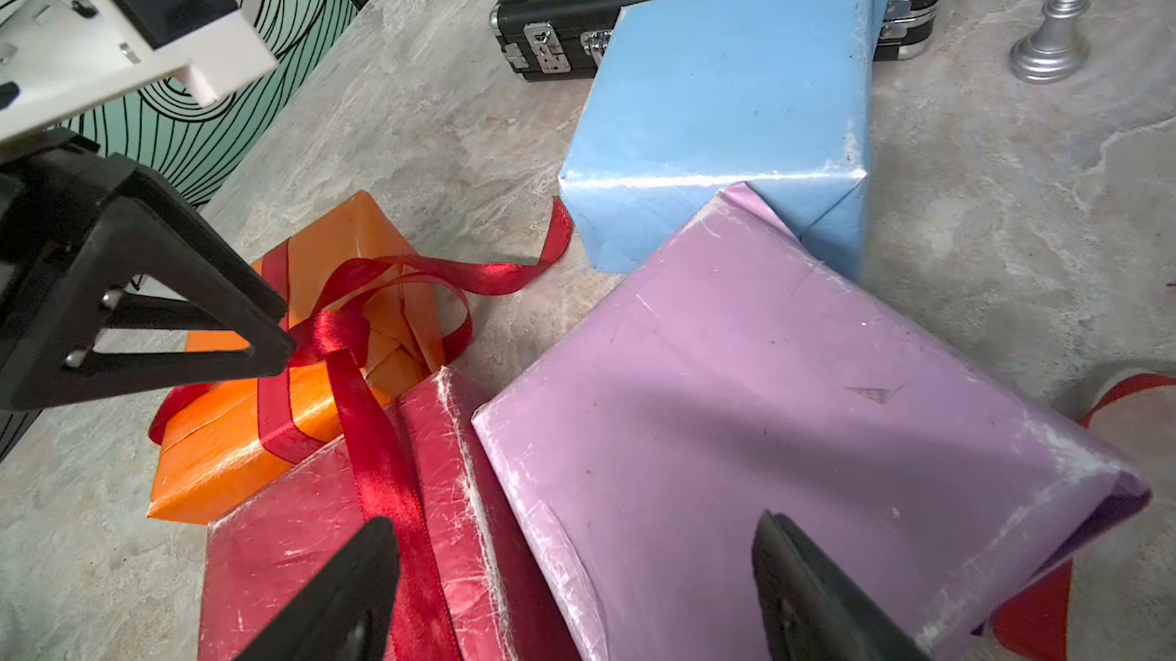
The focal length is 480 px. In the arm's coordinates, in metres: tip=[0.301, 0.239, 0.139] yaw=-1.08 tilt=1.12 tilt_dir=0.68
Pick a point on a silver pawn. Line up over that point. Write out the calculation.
Silver pawn: at (1049, 52)
Spot straight below the gripper: (640, 573)
Offset right in the image ≈ 0.219 m
Offset up in the image ≈ 0.215 m
Image right, in the arm's axes = (cos(yaw), sin(yaw)) = (cos(-1.08), sin(-1.08)) = (0.471, -0.882)
Image up, in the arm's axes = (-sin(yaw), cos(yaw)) = (0.882, 0.471)
Move = offset right * image right + offset up * image up = 0.219 * (0.471, -0.882) + 0.215 * (0.882, 0.471) = (0.293, -0.092) m
Target = tip + move = (0.301, 0.239) + (0.293, -0.092) = (0.594, 0.147) m
Distance to move = sqrt(0.293^2 + (-0.092)^2) = 0.307 m
Lined up to begin with (within 0.02 m)? 0.307 >= 0.02, so no
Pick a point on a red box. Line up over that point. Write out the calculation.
Red box: at (270, 545)
Spot straight below the gripper: (640, 573)
Offset right in the image ≈ -0.156 m
Offset up in the image ≈ 0.013 m
Image right, in the arm's axes = (cos(yaw), sin(yaw)) = (cos(-1.08), sin(-1.08)) = (0.471, -0.882)
Image up, in the arm's axes = (-sin(yaw), cos(yaw)) = (0.882, 0.471)
Move = offset right * image right + offset up * image up = -0.156 * (0.471, -0.882) + 0.013 * (0.882, 0.471) = (-0.062, 0.144) m
Target = tip + move = (0.301, 0.239) + (-0.062, 0.144) = (0.239, 0.383) m
Distance to move = sqrt((-0.062)^2 + 0.144^2) = 0.157 m
Lined up to begin with (within 0.02 m)? 0.157 >= 0.02, so no
